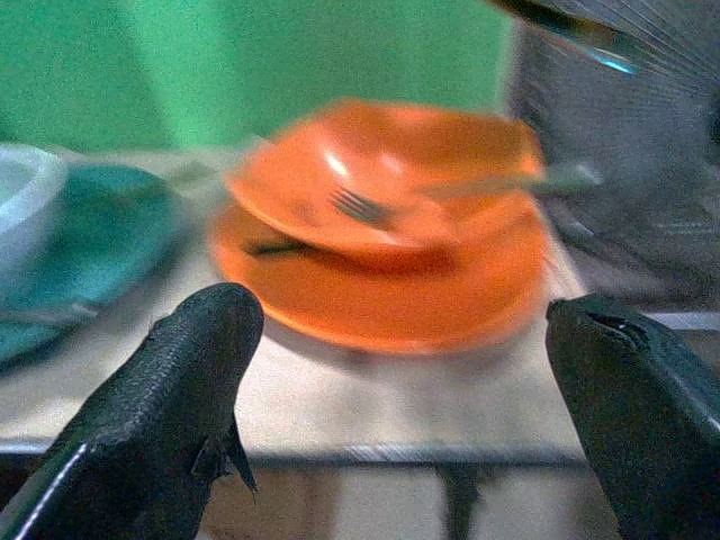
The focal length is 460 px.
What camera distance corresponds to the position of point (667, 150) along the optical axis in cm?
48.4

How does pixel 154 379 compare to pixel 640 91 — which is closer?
pixel 154 379

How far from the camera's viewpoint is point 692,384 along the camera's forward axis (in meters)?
0.064

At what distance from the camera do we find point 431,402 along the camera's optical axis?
8.36 inches

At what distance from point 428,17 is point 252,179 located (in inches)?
8.61

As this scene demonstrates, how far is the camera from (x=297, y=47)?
39.1cm

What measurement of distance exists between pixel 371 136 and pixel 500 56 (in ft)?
0.488

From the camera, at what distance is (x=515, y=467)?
0.195 meters

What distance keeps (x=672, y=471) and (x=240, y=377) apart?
0.243ft

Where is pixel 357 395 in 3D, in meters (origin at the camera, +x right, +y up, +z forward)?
(-0.003, -0.060, 0.218)

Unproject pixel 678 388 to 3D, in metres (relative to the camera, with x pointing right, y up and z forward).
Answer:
(0.044, -0.017, 0.064)

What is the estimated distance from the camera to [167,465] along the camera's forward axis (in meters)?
0.063

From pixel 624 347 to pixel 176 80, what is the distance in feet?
1.433

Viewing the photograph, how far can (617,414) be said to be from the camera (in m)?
0.075

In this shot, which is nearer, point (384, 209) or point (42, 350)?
point (42, 350)

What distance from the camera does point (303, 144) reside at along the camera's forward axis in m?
0.335

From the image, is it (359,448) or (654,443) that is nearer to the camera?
(654,443)

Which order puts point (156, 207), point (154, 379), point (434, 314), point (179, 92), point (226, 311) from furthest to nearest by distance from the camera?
1. point (179, 92)
2. point (156, 207)
3. point (434, 314)
4. point (226, 311)
5. point (154, 379)

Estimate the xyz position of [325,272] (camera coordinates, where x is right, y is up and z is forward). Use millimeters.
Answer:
(-22, -2, 277)

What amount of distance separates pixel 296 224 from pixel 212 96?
0.719ft

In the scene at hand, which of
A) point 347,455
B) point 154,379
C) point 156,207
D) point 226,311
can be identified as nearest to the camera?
point 154,379

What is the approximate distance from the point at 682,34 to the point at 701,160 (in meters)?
0.131

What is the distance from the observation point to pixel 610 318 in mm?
82
